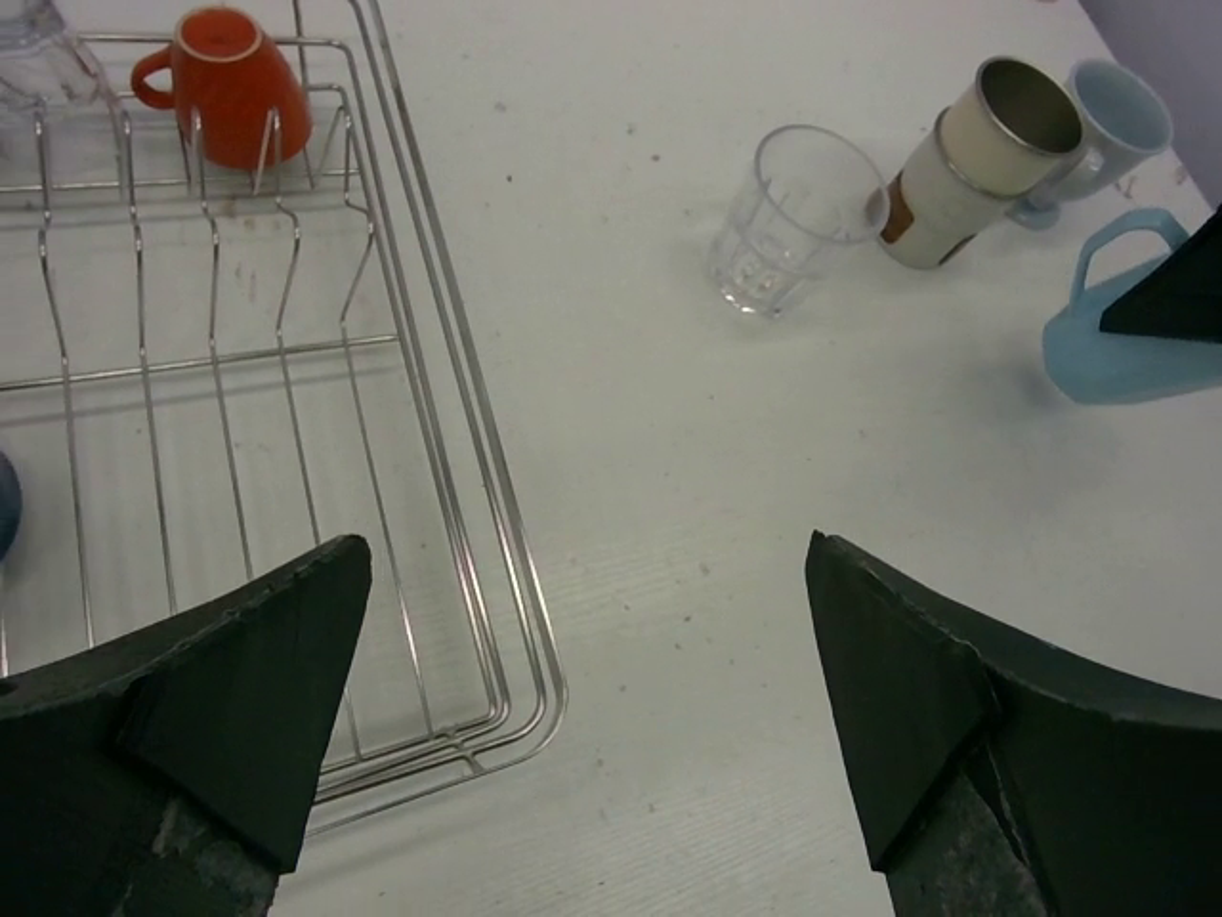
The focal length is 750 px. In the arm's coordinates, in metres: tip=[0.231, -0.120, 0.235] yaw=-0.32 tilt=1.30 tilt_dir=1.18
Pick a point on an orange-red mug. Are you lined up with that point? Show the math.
Orange-red mug: at (231, 75)
Going straight down, the gripper lands at: (480, 721)
Offset right in the picture ≈ -0.146 m
Offset up in the picture ≈ 0.275 m
Picture right, in the arm's axes = (cos(yaw), sin(yaw)) = (cos(-0.32), sin(-0.32)) = (0.949, -0.315)
Picture up, in the arm's axes = (-sin(yaw), cos(yaw)) = (0.315, 0.949)
Move = offset right × picture right + offset up × picture up = -0.146 × (0.949, -0.315) + 0.275 × (0.315, 0.949) = (-0.052, 0.307) m
New position = tip + move = (0.231, -0.120) + (-0.052, 0.307) = (0.179, 0.187) m
Length of the move = √((-0.052)² + 0.307²) = 0.311 m
Lined up (within 0.02 m)? 0.311 ≥ 0.02, so no
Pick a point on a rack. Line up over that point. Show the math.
Rack: at (231, 390)
Going straight down, the gripper lands at: (480, 721)
Offset right in the picture ≈ -0.136 m
Offset up in the picture ≈ 0.152 m
Picture right, in the arm's axes = (cos(yaw), sin(yaw)) = (cos(-0.32), sin(-0.32)) = (0.949, -0.315)
Picture up, in the arm's axes = (-sin(yaw), cos(yaw)) = (0.315, 0.949)
Move = offset right × picture right + offset up × picture up = -0.136 × (0.949, -0.315) + 0.152 × (0.315, 0.949) = (-0.081, 0.187) m
New position = tip + move = (0.231, -0.120) + (-0.081, 0.187) = (0.150, 0.067) m
Length of the move = √((-0.081)² + 0.187²) = 0.204 m
Already lined up (within 0.02 m)? 0.204 ≥ 0.02, so no
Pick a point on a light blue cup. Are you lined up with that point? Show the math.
Light blue cup: at (1096, 367)
Going straight down, the gripper lands at: (480, 721)
Offset right in the picture ≈ 0.336 m
Offset up in the picture ≈ 0.195 m
Picture right, in the arm's axes = (cos(yaw), sin(yaw)) = (cos(-0.32), sin(-0.32)) = (0.949, -0.315)
Picture up, in the arm's axes = (-sin(yaw), cos(yaw)) = (0.315, 0.949)
Move = offset right × picture right + offset up × picture up = 0.336 × (0.949, -0.315) + 0.195 × (0.315, 0.949) = (0.380, 0.079) m
New position = tip + move = (0.231, -0.120) + (0.380, 0.079) = (0.611, -0.041) m
Length of the move = √(0.380² + 0.079²) = 0.388 m
Lined up (within 0.02 m)? 0.388 ≥ 0.02, so no
